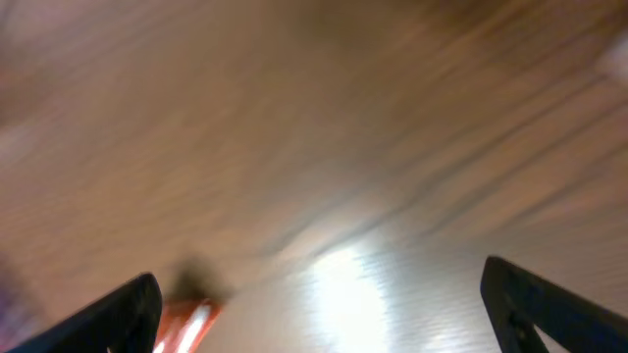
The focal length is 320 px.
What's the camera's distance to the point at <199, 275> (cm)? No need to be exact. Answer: 26 cm.
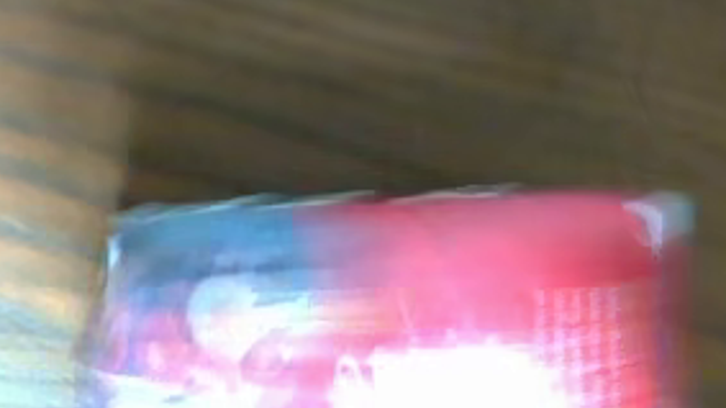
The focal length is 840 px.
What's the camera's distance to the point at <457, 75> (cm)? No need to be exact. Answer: 23 cm.
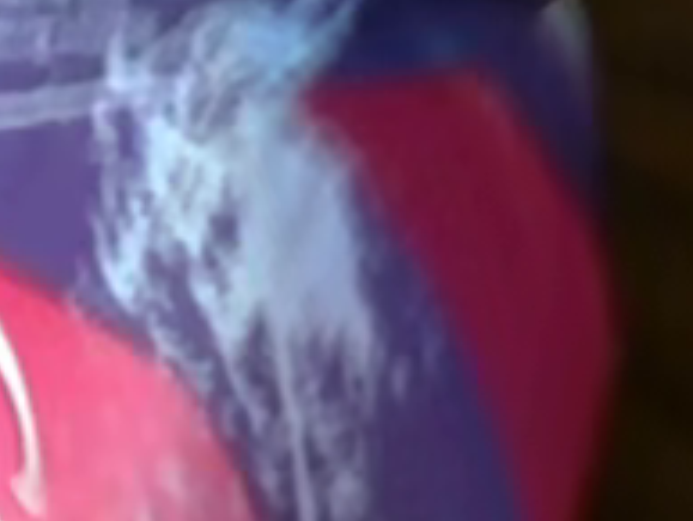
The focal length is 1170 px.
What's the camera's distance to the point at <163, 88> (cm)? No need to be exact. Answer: 6 cm.
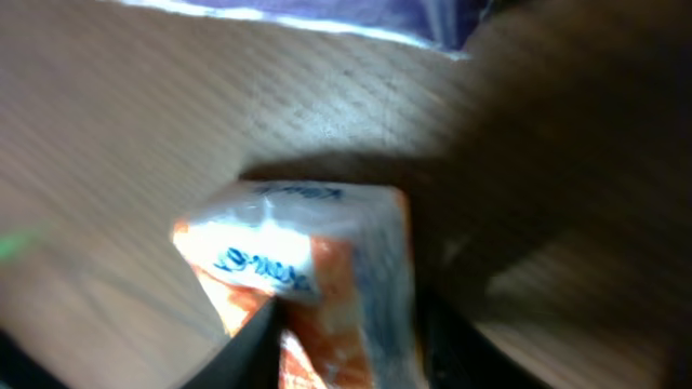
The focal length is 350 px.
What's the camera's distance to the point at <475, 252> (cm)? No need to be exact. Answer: 8 cm.
